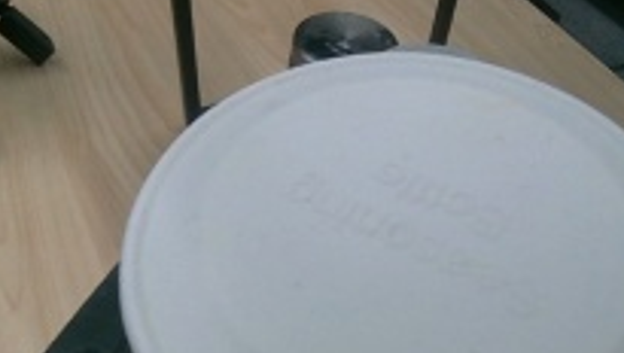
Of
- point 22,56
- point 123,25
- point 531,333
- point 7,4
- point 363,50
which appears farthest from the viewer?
point 123,25

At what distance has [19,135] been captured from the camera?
1.459ft

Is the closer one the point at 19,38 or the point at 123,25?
the point at 19,38

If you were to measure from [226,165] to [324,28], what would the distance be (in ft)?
0.924

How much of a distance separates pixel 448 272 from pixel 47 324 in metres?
0.326

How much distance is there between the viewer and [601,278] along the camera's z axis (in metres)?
0.065

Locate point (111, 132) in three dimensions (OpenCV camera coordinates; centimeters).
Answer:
(-13.6, -2.9, 45.3)

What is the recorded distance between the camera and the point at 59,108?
1.533 feet

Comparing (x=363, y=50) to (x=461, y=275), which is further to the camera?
(x=363, y=50)

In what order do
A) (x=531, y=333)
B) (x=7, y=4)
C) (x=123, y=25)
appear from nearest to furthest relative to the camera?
(x=531, y=333) < (x=7, y=4) < (x=123, y=25)

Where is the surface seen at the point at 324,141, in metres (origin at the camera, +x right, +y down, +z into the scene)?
(0.001, -0.004, 0.077)

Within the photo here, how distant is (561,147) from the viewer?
7.7cm

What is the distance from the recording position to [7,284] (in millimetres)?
360

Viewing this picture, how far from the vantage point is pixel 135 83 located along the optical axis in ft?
1.613

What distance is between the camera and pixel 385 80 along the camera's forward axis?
0.084 m

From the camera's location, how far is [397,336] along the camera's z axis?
60 millimetres

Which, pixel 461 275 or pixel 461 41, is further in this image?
pixel 461 41

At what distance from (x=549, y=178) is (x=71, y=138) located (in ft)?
1.372

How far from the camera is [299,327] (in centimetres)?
6.1

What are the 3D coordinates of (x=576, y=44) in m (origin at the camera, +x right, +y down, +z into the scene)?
(0.228, -0.113, 0.578)

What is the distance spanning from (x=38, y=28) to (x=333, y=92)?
457 mm

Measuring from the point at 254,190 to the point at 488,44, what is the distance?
530 millimetres

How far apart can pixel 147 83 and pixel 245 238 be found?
0.446 m
